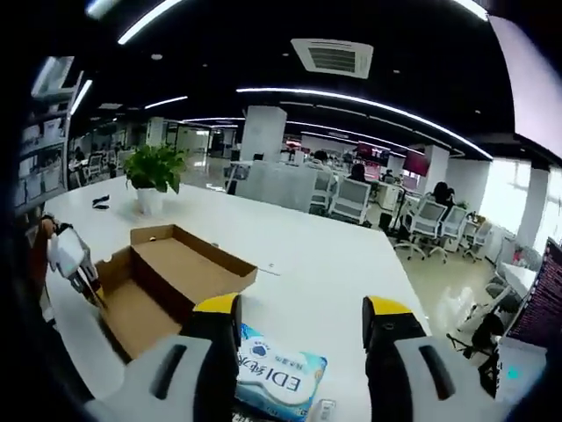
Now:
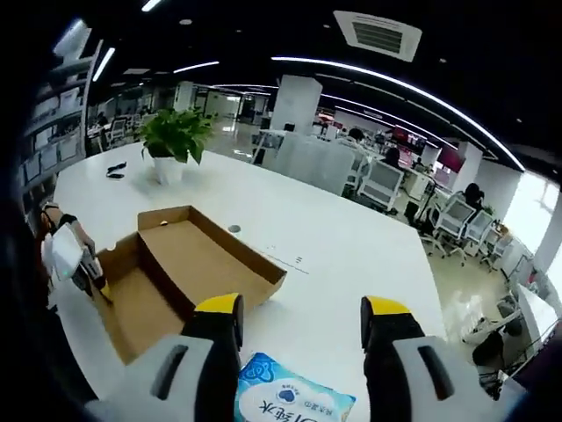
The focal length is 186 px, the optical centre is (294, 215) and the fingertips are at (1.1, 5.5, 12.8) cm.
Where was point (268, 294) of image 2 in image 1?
[242, 288]
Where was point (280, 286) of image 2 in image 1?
[254, 281]
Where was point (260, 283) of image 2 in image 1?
[235, 280]
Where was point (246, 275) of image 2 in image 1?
[226, 276]
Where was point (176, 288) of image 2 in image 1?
[172, 289]
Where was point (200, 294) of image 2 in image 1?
[194, 293]
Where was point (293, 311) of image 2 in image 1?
[271, 306]
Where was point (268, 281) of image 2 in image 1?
[240, 276]
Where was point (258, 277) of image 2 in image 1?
[234, 275]
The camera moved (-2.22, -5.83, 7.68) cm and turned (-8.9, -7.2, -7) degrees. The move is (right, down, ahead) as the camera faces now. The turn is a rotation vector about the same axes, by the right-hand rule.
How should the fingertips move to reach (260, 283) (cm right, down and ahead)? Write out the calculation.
In image 1: (235, 280)
Lens distortion: small
Corrected for the turn = (235, 280) rotated by (8.9, 7.2, 7) degrees = (256, 242)
Shift in y = 242 - 283 = -41 px
Pixels from centre = 242 - 215 = 27 px
Depth = (focal length * move down - pixels from centre * move ahead) / shift = (186 * (-5.83) - 27 * 7.68) / (-41) = (-1084.38 - 207.36) / (-41) = -1291.74 / (-41) = 31.5 cm
Right of the camera: about -6.1 cm
Down from the camera: about 12.4 cm
From the fingertips = (right, down, depth) - fingertips = (-6.1, 12.4, 31.5) - (1.1, 5.5, 12.8) = (-7.2, 6.9, 18.7) cm
Is that point where the fingertips would close? no
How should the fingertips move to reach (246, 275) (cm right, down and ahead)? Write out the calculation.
In image 1: (226, 276)
Lens distortion: small
Corrected for the turn = (226, 276) rotated by (8.9, 7.2, 7) degrees = (249, 237)
Shift in y = 237 - 275 = -38 px
Pixels from centre = 237 - 215 = 22 px
Depth = (focal length * move down - pixels from centre * move ahead) / shift = (186 * (-5.83) - 22 * 7.68) / (-38) = (-1084.38 - 168.96) / (-38) = -1253.34 / (-38) = 33.0 cm
Right of the camera: about -9.0 cm
Down from the camera: about 11.4 cm
From the fingertips = (right, down, depth) - fingertips = (-9.0, 11.4, 33.0) - (1.1, 5.5, 12.8) = (-10.1, 5.9, 20.2) cm
Is that point where the fingertips would close? no
